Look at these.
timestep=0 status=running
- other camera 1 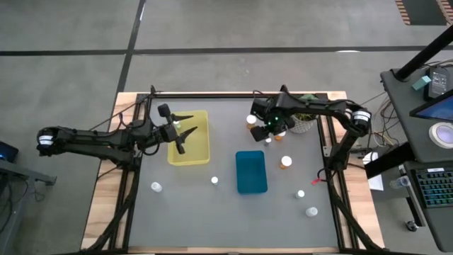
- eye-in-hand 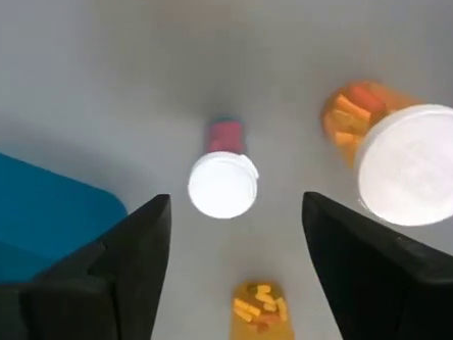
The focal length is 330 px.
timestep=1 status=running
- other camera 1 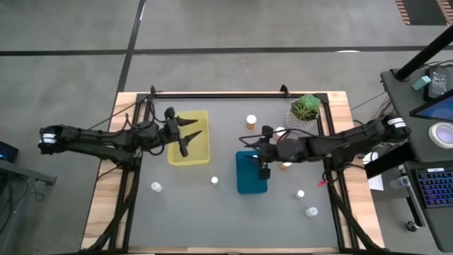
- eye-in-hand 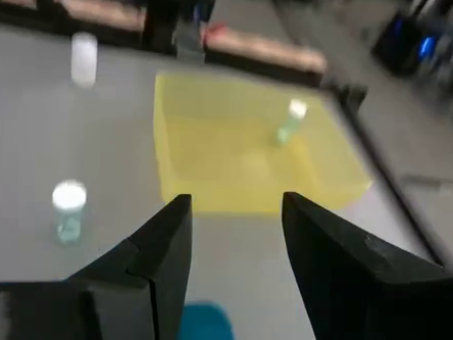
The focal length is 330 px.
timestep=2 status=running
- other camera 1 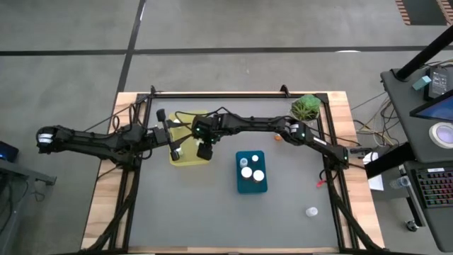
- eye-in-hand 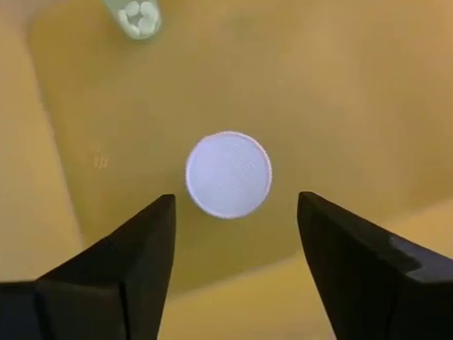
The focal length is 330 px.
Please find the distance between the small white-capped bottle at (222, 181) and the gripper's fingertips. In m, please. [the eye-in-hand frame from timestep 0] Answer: The small white-capped bottle at (222, 181) sits 0.022 m from the gripper's fingertips.
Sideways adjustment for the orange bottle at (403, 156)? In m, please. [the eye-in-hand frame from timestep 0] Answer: The lateral move that lines the hand up with the orange bottle at (403, 156) is 0.057 m to the right.
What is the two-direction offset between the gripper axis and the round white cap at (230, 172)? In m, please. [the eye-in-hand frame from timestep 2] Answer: In the plane at right angles to the fingers, the tool must move to align with the round white cap at (230, 172) by 0.005 m to the left and 0.017 m up.
